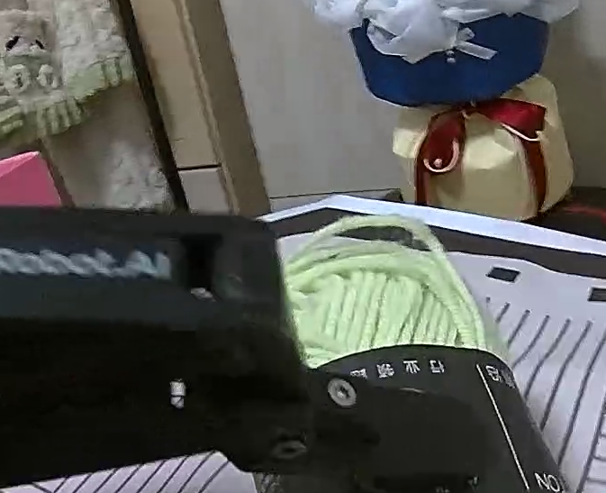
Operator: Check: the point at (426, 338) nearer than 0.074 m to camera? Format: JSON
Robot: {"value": false}
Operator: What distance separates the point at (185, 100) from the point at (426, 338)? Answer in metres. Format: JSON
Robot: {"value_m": 1.146}
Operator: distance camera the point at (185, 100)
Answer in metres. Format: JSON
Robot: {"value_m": 1.236}
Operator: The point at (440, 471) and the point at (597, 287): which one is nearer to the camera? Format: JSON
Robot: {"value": "point at (440, 471)"}
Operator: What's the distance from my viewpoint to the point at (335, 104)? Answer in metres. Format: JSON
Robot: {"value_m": 0.969}
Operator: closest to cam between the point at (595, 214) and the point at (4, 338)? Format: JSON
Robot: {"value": "point at (4, 338)"}
